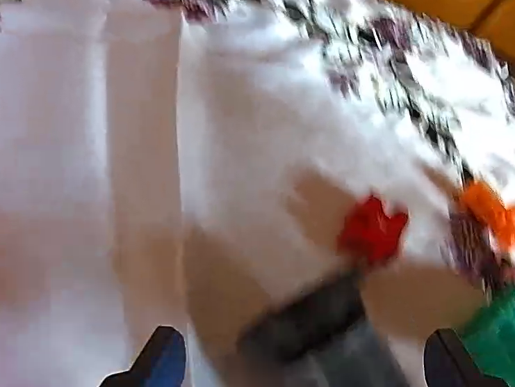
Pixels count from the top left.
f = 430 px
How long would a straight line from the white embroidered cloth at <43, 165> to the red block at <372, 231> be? ~16.9cm
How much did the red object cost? The photo can't tell that.
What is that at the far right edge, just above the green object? A small, bright orange, lumpy object
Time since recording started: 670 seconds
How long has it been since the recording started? 670 seconds
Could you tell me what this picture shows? A blurry view of a pale cloth with a dark floral border, with small red, orange and green objects and a grey and black item lying on it, and dark gripper tips at the bottom edge.
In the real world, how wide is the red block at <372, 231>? ~3.4cm
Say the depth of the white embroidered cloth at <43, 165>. ~17.1cm
